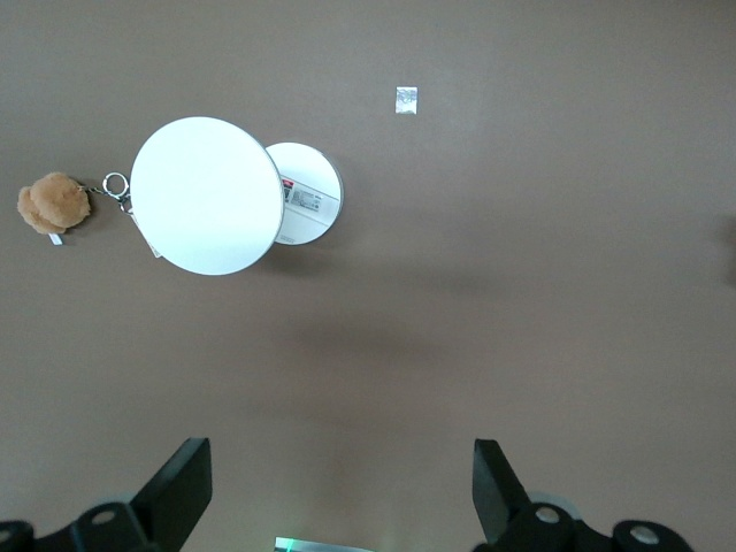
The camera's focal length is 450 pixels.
(1) Give me the range from the camera to the fluffy brown plush located at 52,204. Tell me briefly.
Solution: The camera sees the fluffy brown plush located at 52,204 at a depth of 51.0 cm.
(2) distance from camera to the spot at 281,123? Tell me briefly.
Solution: The camera sees the spot at 281,123 at a depth of 52.6 cm.
(3) If I'm looking through this camera, how far away is the spot at 255,297? Tell me briefly.
Solution: The spot at 255,297 is at a depth of 57.8 cm.
(4) What's the camera's distance to the spot at 472,438? Tell me briefly.
Solution: From the viewpoint of this photo, the spot at 472,438 is 62.1 cm away.
(5) How far away from the viewer does the spot at 288,267 sit? Tell me briefly.
Solution: Looking through the camera, the spot at 288,267 is about 56.8 cm away.
